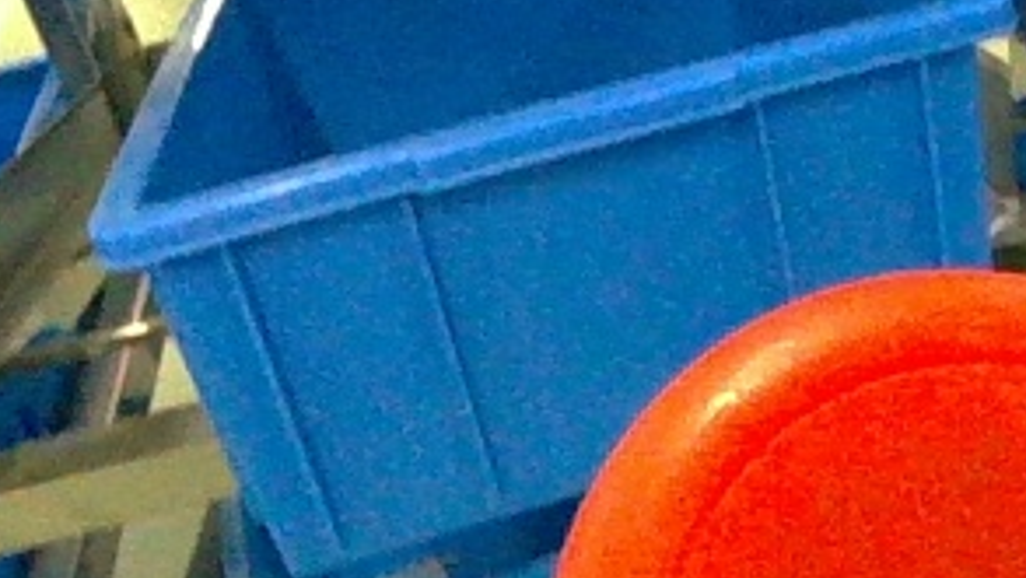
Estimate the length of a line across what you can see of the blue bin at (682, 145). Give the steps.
Real size ≈ 31.0 cm
Opposite edges: (167, 304), (970, 57)
Size in pixels = √((970 − 167)² + (304 − 57)²) = 840 px
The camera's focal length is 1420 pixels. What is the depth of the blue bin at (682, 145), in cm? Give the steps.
Depth = focal length × real size / size in pixels = 1420 × 31.0 / 840 = 52.4 cm
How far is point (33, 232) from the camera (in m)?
1.033
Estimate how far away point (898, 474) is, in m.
0.064
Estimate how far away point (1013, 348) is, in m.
0.065
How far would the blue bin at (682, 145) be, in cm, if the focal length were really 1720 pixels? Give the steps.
Depth = focal length × real size / size in pixels = 1720 × 31.0 / 840 = 63.5 cm
